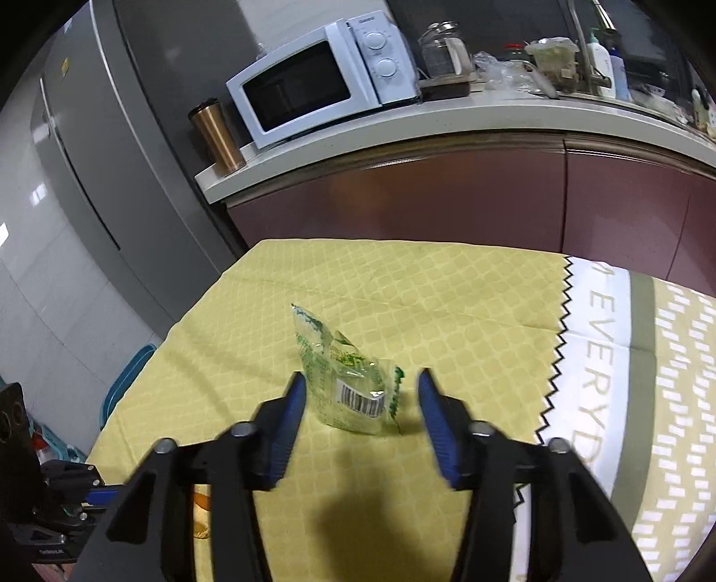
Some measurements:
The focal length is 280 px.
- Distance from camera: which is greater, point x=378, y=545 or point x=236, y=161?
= point x=236, y=161
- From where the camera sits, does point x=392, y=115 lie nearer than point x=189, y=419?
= No
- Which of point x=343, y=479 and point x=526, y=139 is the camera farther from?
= point x=526, y=139
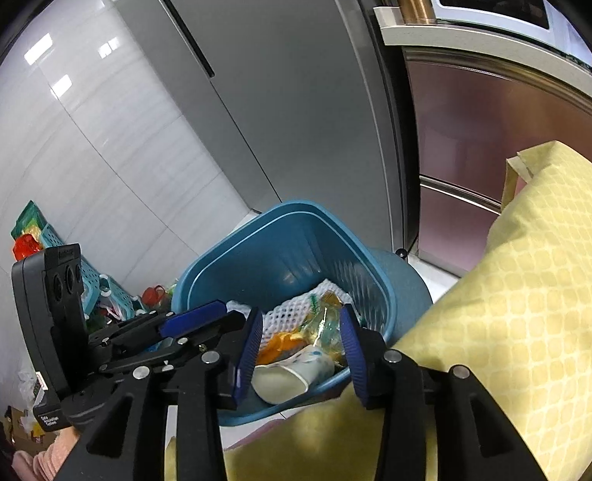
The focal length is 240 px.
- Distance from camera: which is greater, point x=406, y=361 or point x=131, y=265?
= point x=131, y=265
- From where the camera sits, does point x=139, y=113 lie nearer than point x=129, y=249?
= Yes
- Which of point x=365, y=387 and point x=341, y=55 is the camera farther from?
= point x=341, y=55
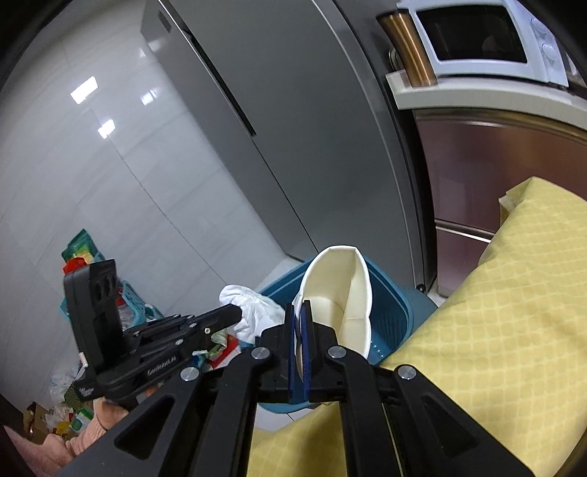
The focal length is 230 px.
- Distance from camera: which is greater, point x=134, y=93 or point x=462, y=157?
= point x=134, y=93
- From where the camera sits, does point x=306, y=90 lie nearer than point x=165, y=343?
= No
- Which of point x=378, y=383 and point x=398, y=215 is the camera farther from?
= point x=398, y=215
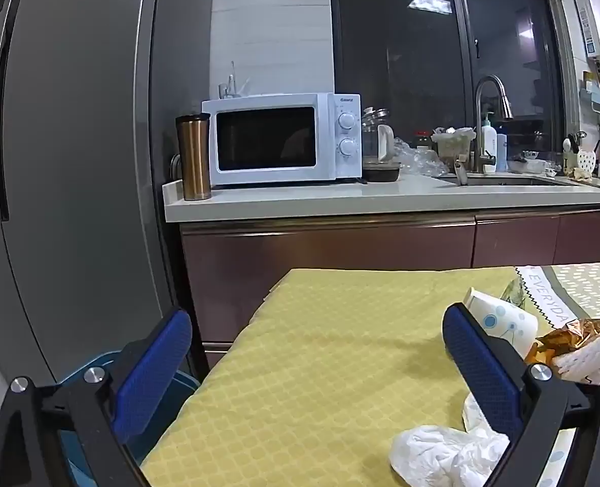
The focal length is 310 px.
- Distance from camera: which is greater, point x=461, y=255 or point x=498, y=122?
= point x=498, y=122
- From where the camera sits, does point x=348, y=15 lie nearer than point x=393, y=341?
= No
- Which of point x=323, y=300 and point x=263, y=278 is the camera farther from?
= point x=263, y=278
